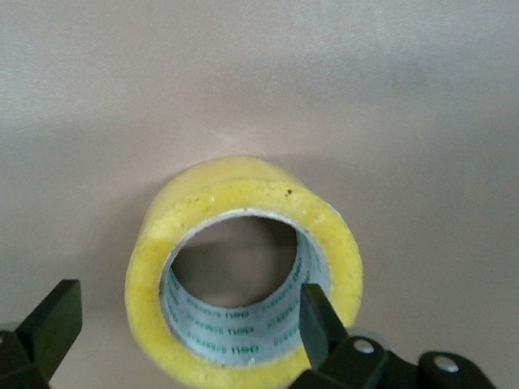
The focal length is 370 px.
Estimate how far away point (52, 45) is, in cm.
18.6
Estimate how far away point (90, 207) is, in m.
0.203
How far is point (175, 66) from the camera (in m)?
0.191
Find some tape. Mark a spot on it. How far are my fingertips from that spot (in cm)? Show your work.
Where the fingertips would meet: at (191, 303), depth ≈ 16.4 cm
Tape: at (210, 346), depth ≈ 17.5 cm
Ahead = object depth - fingertip depth = 17.5 - 16.4 = 1.1 cm
Right of the fingertips ≈ 0.8 cm
Down from the fingertips ≈ 2.5 cm
Distance = √(ahead² + right² + down²) = √(1.1² + 0.8² + 2.5²) = 2.8 cm
